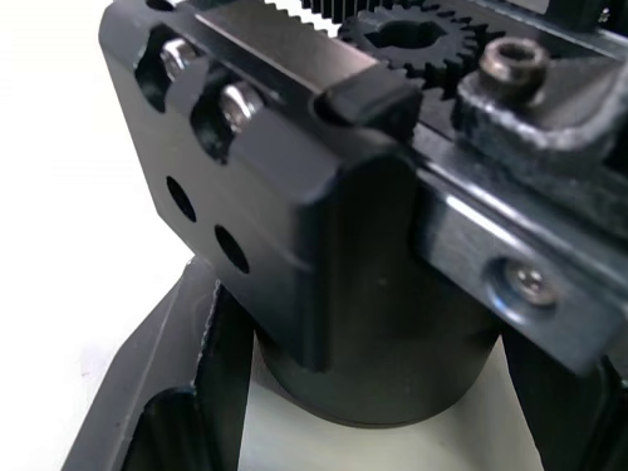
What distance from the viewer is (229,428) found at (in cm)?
7.0

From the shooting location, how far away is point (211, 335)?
0.07m

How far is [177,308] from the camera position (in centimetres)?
6.9

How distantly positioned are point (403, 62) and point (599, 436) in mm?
53

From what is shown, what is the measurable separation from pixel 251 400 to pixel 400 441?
0.03 m

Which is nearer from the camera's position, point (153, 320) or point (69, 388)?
point (153, 320)

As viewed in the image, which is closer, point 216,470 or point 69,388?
point 216,470

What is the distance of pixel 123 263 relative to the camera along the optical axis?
108 mm

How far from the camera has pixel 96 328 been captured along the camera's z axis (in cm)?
9.8

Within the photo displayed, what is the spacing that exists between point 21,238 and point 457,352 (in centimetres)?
9.6

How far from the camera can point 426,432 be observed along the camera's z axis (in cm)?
8.7

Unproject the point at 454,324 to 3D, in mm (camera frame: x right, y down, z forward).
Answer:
(18, 11, 64)

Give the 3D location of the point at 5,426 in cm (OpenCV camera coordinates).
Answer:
(-5.2, 3.2, 8.7)

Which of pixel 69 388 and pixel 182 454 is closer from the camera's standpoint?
pixel 182 454

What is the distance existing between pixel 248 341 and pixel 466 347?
0.03 m

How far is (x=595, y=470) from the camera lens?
6.5 cm

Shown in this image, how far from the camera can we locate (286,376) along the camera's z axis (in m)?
0.08

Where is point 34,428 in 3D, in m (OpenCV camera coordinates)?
(-0.047, 0.033, 0.087)

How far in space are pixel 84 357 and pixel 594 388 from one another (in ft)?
0.28

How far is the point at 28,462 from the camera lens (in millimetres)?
83
